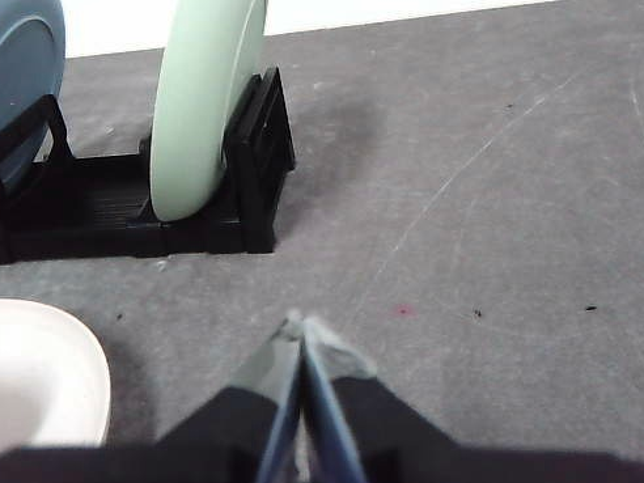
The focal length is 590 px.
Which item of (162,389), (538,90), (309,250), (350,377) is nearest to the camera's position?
(350,377)

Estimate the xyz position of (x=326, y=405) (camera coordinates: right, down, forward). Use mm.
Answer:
(1, 26, 95)

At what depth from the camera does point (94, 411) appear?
25.8 centimetres

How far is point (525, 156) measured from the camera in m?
0.418

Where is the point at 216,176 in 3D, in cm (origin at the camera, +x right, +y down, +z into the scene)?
(-6.1, -3.8, 33.8)

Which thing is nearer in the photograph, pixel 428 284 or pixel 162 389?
pixel 162 389

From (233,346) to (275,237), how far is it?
95mm

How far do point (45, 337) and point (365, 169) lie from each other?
0.243 m

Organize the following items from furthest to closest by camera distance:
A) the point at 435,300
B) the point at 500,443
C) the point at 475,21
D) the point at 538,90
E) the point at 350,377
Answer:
the point at 475,21, the point at 538,90, the point at 435,300, the point at 500,443, the point at 350,377

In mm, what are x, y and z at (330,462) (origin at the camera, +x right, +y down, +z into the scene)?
(1, 35, 95)

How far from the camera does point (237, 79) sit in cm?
31.9

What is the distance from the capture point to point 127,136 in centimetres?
55.0

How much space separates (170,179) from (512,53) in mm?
407

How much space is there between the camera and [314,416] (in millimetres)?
107

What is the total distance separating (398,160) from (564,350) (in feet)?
0.674

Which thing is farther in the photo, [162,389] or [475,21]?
[475,21]

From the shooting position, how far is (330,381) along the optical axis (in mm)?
98

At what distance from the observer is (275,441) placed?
0.292 feet

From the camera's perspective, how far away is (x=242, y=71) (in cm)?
33.1

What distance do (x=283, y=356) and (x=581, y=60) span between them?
527 millimetres

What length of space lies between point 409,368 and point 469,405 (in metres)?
0.032

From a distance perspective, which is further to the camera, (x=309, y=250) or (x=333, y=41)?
(x=333, y=41)

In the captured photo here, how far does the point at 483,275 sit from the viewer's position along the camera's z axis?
1.064ft
